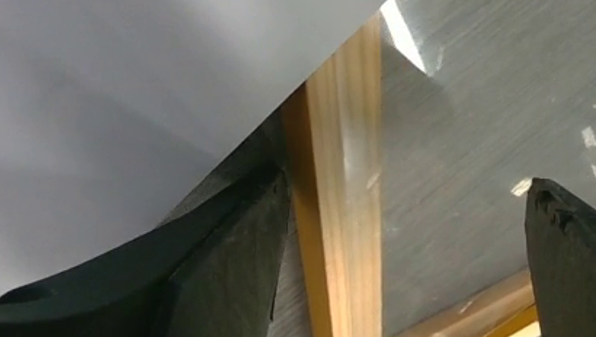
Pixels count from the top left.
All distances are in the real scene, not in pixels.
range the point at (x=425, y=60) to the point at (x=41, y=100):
81 mm.
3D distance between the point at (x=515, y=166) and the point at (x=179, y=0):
124 mm.
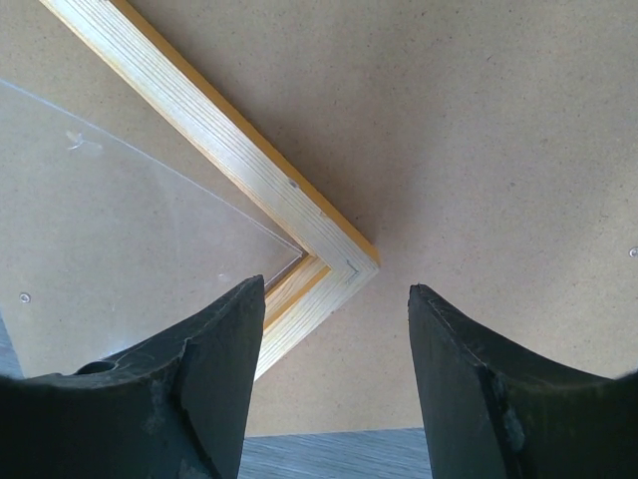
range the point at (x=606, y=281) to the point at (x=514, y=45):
116 mm.
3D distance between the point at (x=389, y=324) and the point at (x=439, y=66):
117 mm.
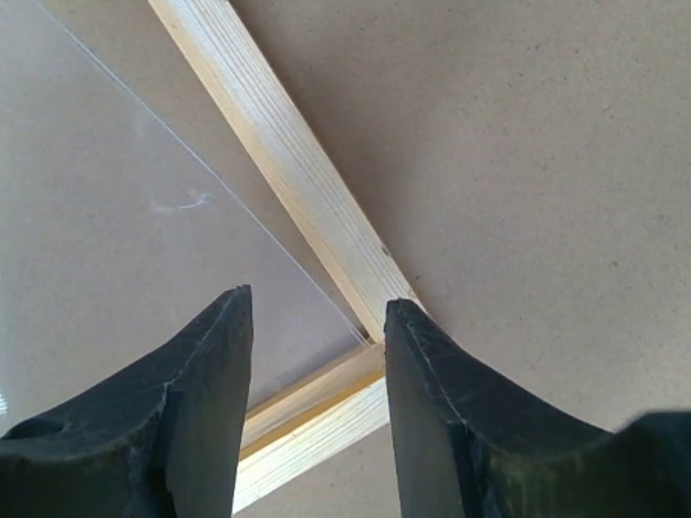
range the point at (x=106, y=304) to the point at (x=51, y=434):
155 mm.
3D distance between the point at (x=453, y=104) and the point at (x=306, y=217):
59 mm.
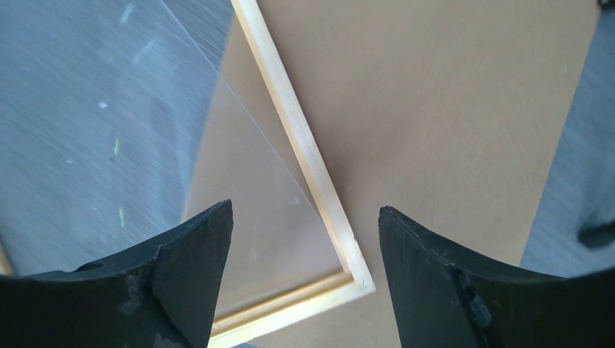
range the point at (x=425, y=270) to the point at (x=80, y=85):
338 mm.
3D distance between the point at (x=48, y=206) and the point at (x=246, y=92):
220 mm.
